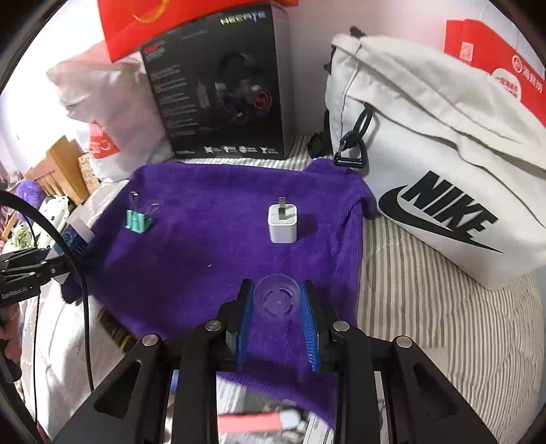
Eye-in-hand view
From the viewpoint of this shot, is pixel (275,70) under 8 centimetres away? nope
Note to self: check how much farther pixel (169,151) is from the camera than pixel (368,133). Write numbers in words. eighteen centimetres
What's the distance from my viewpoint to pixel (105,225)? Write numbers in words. twenty-three centimetres
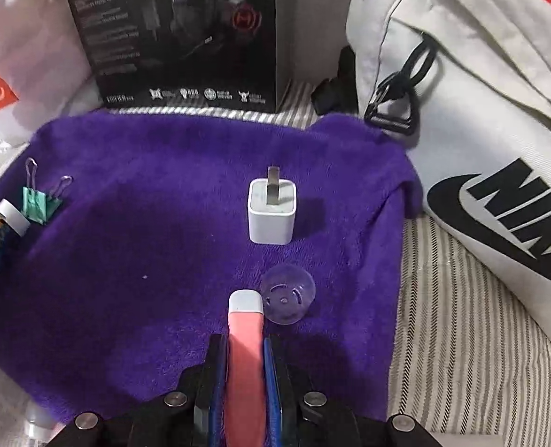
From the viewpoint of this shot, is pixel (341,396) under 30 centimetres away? yep
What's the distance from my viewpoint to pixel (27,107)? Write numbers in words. twenty-two centimetres
